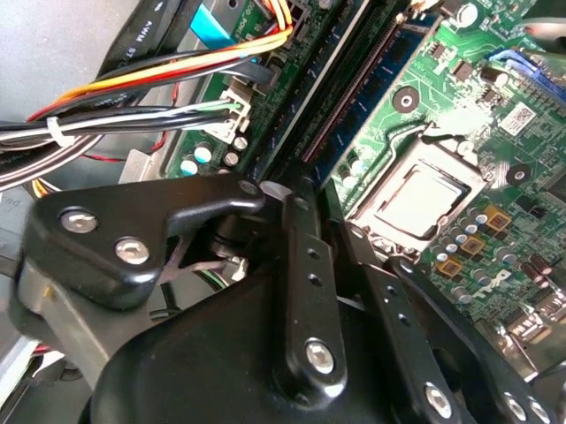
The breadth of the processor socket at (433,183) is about 2.2 inches.
